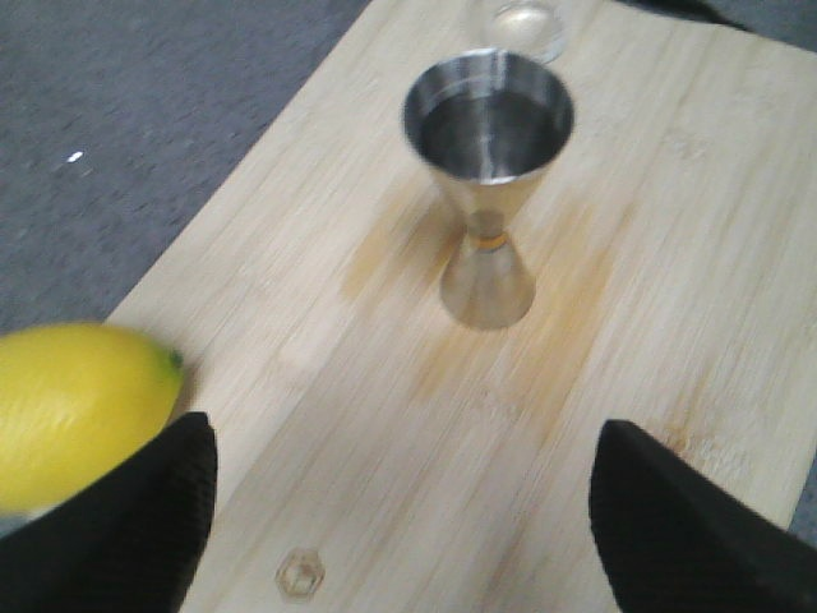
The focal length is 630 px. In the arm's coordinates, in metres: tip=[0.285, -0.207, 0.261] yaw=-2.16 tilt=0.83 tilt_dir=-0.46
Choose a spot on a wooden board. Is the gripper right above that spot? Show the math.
Wooden board: pixel (412, 446)
Spot straight below the gripper: (442, 527)
Gap right in the image: about -0.011 m
Gap up in the image: about 0.029 m
Image right, in the arm's axes = (cos(yaw), sin(yaw)) = (cos(-2.16), sin(-2.16)) = (-0.556, -0.831)
Image up, in the arm's axes = (-sin(yaw), cos(yaw)) = (0.831, -0.556)
Move = gap right * image right + gap up * image up = -0.011 * (-0.556, -0.831) + 0.029 * (0.831, -0.556) = (0.030, -0.007) m
New position = tip + move = (0.285, -0.207) + (0.030, -0.007) = (0.315, -0.214) m
Distance to move = sqrt(0.030^2 + (-0.007)^2) = 0.031 m
Lined up (within 0.02 m)? 0.031 >= 0.02, so no
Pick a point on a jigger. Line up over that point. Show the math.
Jigger: pixel (487, 114)
Spot straight below the gripper: (442, 527)
Gap right in the image: about 0.019 m
Gap up in the image: about 0.110 m
Image right, in the arm's axes = (cos(yaw), sin(yaw)) = (cos(-2.16), sin(-2.16)) = (-0.556, -0.831)
Image up, in the arm's axes = (-sin(yaw), cos(yaw)) = (0.831, -0.556)
Move = gap right * image right + gap up * image up = 0.019 * (-0.556, -0.831) + 0.110 * (0.831, -0.556) = (0.081, -0.077) m
New position = tip + move = (0.285, -0.207) + (0.081, -0.077) = (0.366, -0.284) m
Distance to move = sqrt(0.081^2 + (-0.077)^2) = 0.112 m
Lined up already (within 0.02 m)? 0.112 >= 0.02, so no
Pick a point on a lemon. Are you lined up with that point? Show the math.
Lemon: pixel (89, 390)
Spot straight below the gripper: (442, 527)
Gap right in the image: about -0.112 m
Gap up in the image: about 0.036 m
Image right, in the arm's axes = (cos(yaw), sin(yaw)) = (cos(-2.16), sin(-2.16)) = (-0.556, -0.831)
Image up, in the arm's axes = (-sin(yaw), cos(yaw)) = (0.831, -0.556)
Move = gap right * image right + gap up * image up = -0.112 * (-0.556, -0.831) + 0.036 * (0.831, -0.556) = (0.092, 0.073) m
New position = tip + move = (0.285, -0.207) + (0.092, 0.073) = (0.377, -0.134) m
Distance to move = sqrt(0.092^2 + 0.073^2) = 0.117 m
Lined up (within 0.02 m)? 0.117 >= 0.02, so no
